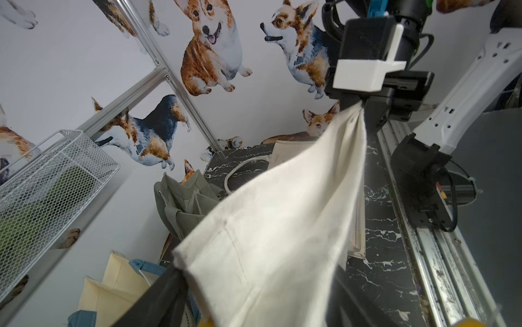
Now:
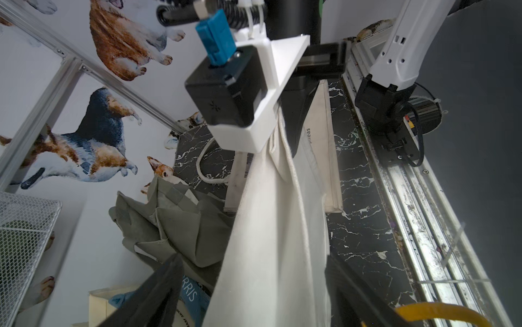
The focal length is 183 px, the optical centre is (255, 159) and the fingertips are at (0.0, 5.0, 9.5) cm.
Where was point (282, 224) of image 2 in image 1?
[330, 190]
